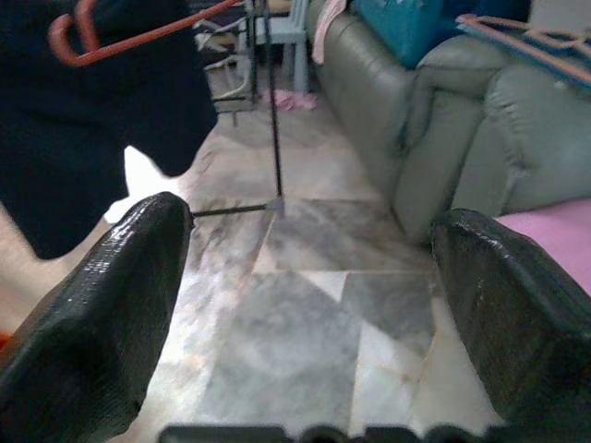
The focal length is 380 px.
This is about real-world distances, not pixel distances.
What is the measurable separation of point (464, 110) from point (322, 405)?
0.677 m

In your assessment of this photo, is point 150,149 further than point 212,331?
No

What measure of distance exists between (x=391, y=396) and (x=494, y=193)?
46.8 centimetres

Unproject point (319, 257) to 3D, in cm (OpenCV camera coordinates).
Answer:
(6.9, 11.1, 106.7)

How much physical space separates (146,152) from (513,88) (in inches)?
23.95

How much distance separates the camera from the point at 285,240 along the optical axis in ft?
3.648

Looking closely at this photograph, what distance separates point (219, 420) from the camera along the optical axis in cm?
75.6

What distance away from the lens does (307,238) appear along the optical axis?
1.119m

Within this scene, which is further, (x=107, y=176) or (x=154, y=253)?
(x=107, y=176)

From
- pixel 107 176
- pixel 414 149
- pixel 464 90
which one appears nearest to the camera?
pixel 107 176

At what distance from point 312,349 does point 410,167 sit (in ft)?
1.701

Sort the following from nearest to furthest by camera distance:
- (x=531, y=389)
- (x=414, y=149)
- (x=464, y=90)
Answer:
1. (x=531, y=389)
2. (x=464, y=90)
3. (x=414, y=149)

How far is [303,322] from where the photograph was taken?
914mm

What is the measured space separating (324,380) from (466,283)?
2.647ft

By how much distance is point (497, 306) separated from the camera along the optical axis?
7.2 cm

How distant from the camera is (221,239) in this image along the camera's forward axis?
3.652 feet

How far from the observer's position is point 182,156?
0.666 m

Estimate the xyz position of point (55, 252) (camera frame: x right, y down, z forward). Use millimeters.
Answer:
(-343, 49, 533)

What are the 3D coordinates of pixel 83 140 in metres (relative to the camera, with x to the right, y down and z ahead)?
(-0.287, -0.105, 0.505)

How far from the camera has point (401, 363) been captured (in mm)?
843

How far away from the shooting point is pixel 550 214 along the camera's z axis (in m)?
0.544

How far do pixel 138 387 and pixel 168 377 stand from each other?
845 mm

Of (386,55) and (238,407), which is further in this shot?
(386,55)
